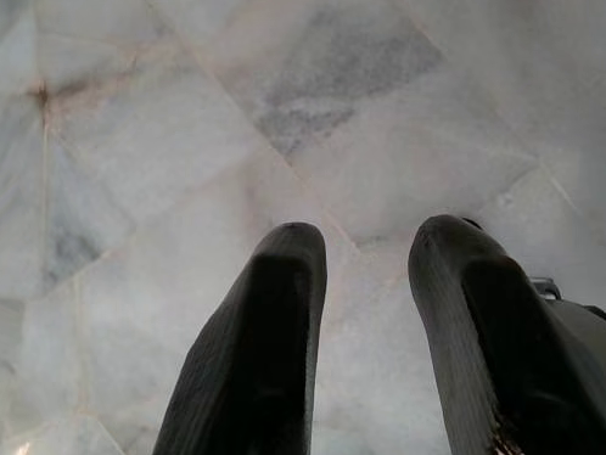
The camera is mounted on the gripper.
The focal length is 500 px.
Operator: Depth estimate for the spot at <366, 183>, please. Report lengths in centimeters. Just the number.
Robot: 67.0
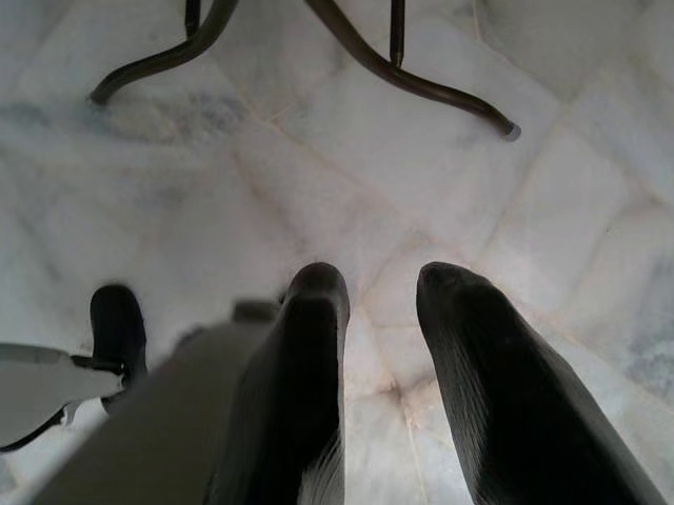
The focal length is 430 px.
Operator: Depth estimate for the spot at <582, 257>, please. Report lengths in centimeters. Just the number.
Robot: 66.7
